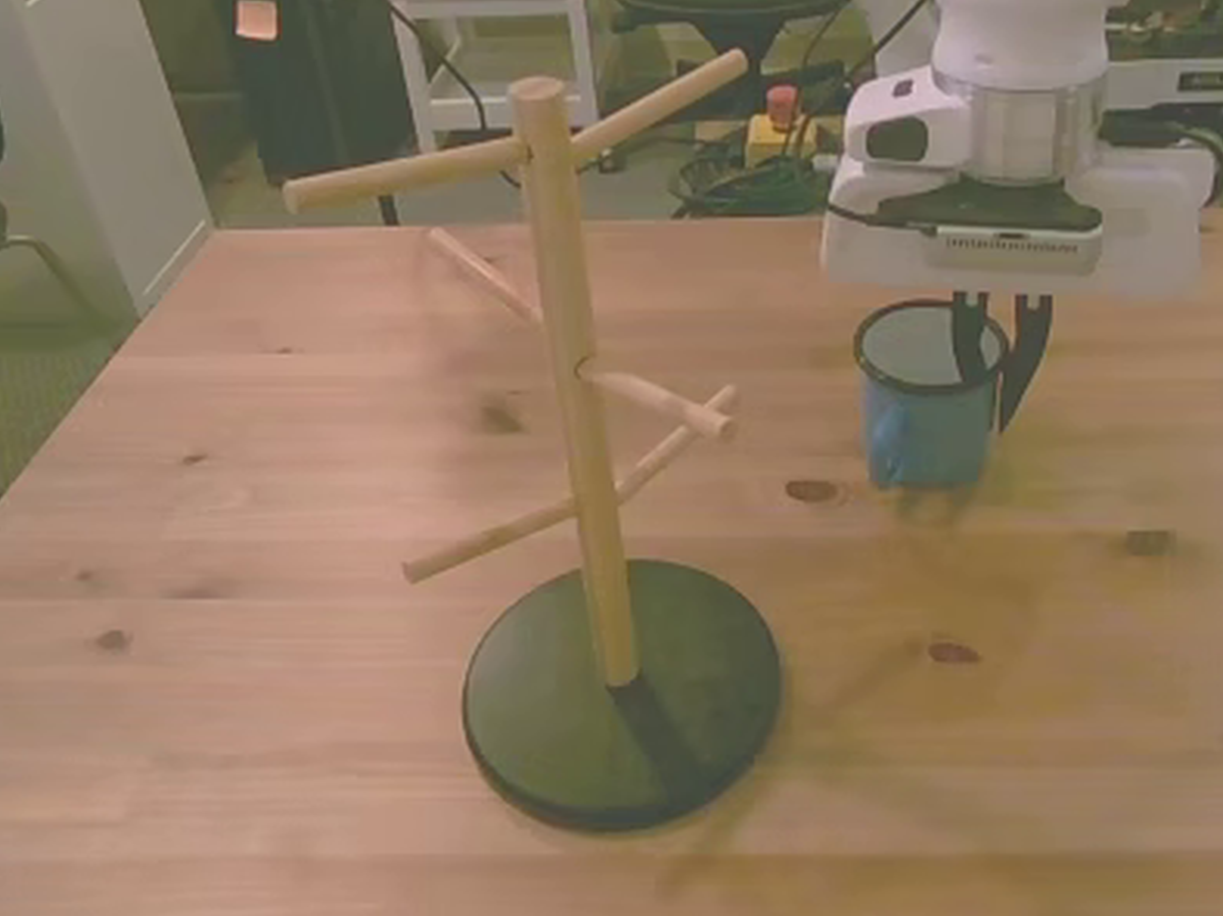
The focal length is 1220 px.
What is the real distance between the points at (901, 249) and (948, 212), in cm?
3.2
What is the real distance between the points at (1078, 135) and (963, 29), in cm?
7.7
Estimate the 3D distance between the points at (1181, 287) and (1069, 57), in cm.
14.7
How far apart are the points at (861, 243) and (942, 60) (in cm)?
11.1
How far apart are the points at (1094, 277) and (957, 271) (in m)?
0.071
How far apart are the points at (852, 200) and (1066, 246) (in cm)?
11.5
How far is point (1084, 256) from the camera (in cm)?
64.2
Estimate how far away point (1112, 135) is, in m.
0.620
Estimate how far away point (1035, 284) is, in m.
0.655
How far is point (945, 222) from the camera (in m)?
0.649
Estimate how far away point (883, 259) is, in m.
0.663
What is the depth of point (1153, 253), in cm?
63.5
